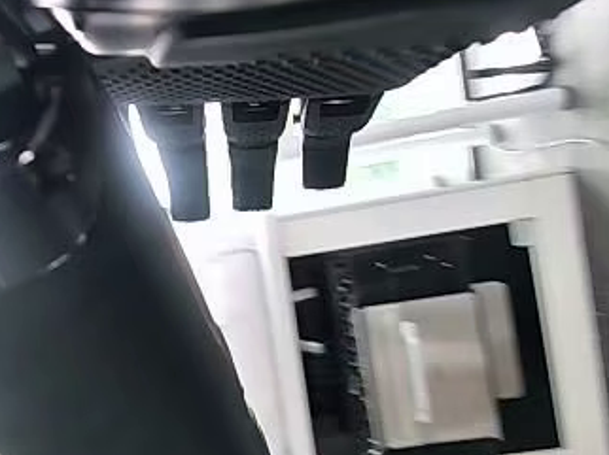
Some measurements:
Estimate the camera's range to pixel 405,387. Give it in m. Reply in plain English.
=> That's 1.147 m.
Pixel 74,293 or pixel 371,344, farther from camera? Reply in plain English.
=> That would be pixel 371,344.
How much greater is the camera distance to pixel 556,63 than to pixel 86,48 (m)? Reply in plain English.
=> Roughly 1.460 m.
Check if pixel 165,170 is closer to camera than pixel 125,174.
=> no
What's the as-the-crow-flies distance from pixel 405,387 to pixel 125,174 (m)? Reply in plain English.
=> Close to 1.144 m.
